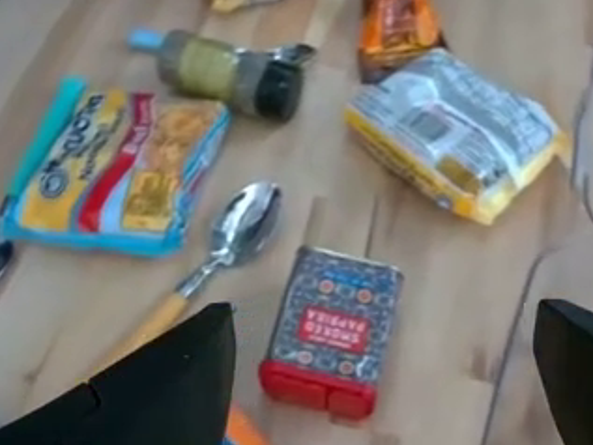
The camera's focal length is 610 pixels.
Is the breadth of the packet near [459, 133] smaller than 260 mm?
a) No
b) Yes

b) Yes

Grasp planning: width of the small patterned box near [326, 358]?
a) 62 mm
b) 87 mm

a) 62 mm

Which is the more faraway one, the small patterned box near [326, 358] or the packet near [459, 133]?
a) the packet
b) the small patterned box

a) the packet

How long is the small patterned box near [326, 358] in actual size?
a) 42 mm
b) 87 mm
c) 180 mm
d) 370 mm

b) 87 mm

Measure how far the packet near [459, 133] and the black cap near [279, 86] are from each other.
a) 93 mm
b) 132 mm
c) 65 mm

b) 132 mm

